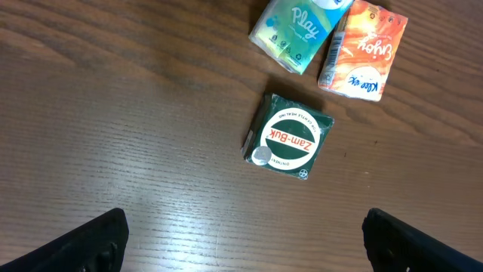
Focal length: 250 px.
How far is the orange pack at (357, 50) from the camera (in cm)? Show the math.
Physical span: about 5.5 cm
Edges: (332, 41), (392, 62)
Apparent span = sqrt((392 - 332)^2 + (62 - 41)^2) = 64 px
Depth = focal length * physical span / apparent span = 250 * 5.5 / 64 = 21.5 cm
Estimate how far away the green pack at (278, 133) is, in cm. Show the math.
Physical span: about 6.4 cm
Edges: (252, 122), (318, 151)
Apparent span = sqrt((318 - 252)^2 + (151 - 122)^2) = 72 px
Depth = focal length * physical span / apparent span = 250 * 6.4 / 72 = 22.2 cm
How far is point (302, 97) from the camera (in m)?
0.232
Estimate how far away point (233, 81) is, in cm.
21.3
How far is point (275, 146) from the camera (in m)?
0.206
